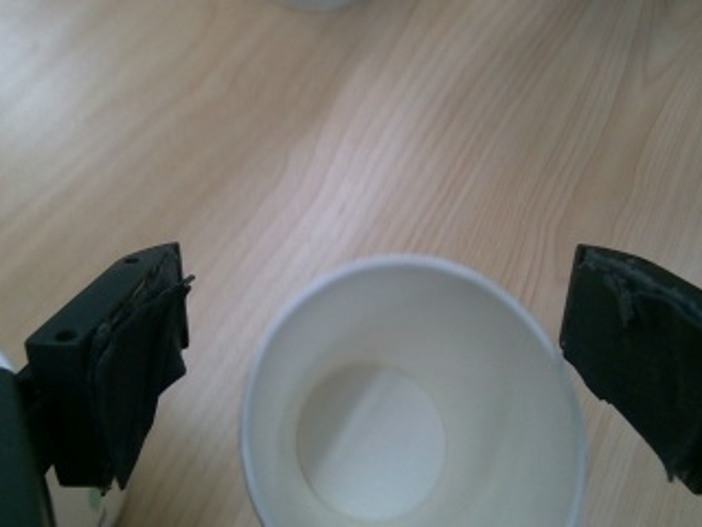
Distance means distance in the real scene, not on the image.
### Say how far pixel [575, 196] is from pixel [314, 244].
4.7 inches

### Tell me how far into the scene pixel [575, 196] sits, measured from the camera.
8.7 inches

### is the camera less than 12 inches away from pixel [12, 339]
yes

